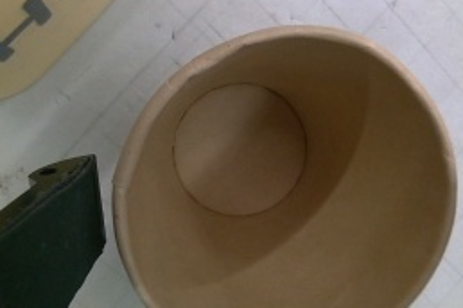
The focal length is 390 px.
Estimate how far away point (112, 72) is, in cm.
14.6
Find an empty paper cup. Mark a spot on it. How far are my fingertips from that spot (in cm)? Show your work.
Where the fingertips would meet: pixel (282, 176), depth: about 11.4 cm
Empty paper cup: pixel (282, 196), depth: about 16.3 cm
Forward = object depth - fingertip depth = 16.3 - 11.4 = 4.9 cm
Right of the fingertips: about 0.4 cm
Down from the fingertips: about 1.2 cm
Straight-line distance = sqrt(forward^2 + right^2 + down^2) = sqrt(4.9^2 + 0.4^2 + 1.2^2) = 5.1 cm
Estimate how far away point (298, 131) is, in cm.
16.1
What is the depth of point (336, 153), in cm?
13.6
